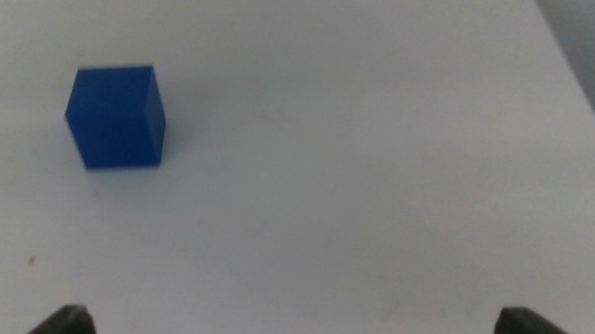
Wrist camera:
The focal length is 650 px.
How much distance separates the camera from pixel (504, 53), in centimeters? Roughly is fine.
50

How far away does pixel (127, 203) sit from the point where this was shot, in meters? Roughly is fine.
0.40

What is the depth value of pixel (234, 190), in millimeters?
409

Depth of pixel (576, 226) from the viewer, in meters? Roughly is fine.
0.39

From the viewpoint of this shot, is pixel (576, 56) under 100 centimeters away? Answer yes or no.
Yes.

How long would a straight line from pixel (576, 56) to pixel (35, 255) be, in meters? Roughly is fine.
0.60

